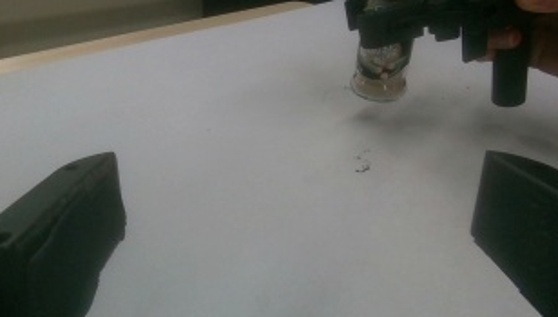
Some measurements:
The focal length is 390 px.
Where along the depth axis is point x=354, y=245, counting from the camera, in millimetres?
205mm.
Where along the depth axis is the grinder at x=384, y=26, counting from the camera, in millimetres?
250mm.
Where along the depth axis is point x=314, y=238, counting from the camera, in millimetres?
206mm.
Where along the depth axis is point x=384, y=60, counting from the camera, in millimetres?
278mm.
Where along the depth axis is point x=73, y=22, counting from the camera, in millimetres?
1412mm.
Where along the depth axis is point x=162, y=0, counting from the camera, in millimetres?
1657mm.
